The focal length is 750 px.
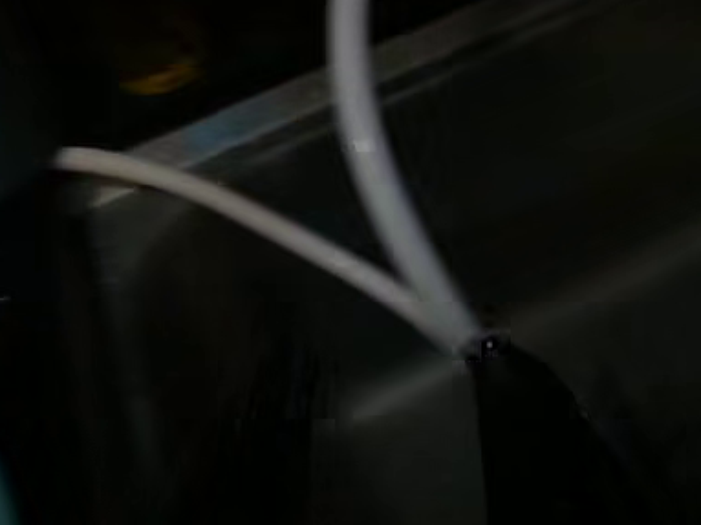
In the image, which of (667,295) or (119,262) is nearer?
(119,262)

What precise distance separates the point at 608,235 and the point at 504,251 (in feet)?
0.252

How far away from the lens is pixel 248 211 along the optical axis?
340mm

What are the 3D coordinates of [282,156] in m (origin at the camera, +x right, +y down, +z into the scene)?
(-0.032, -0.051, 0.360)

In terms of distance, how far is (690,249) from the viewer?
49.4 cm

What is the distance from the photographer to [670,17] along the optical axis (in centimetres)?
41.0

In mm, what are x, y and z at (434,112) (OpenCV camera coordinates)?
(43, -76, 381)

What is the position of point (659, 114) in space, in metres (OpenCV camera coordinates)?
(0.182, -0.088, 0.443)

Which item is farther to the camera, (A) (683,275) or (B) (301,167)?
(A) (683,275)

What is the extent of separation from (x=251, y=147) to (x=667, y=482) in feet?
0.951

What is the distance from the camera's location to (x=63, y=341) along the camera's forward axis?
10.38 inches

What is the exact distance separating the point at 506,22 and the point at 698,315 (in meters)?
0.226

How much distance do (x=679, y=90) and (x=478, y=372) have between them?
39.5 centimetres

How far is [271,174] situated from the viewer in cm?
36.2

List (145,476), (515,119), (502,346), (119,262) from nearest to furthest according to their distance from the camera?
(502,346)
(145,476)
(119,262)
(515,119)

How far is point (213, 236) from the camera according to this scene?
0.347m

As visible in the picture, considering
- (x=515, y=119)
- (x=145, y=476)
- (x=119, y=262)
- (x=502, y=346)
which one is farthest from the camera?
(x=515, y=119)

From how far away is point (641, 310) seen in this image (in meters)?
0.478

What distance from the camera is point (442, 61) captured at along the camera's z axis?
37.3cm

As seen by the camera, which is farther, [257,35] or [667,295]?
[667,295]

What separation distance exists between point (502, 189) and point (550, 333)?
0.363 feet

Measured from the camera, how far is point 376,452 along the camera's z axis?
1.448 ft

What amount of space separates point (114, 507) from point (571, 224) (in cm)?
33.2
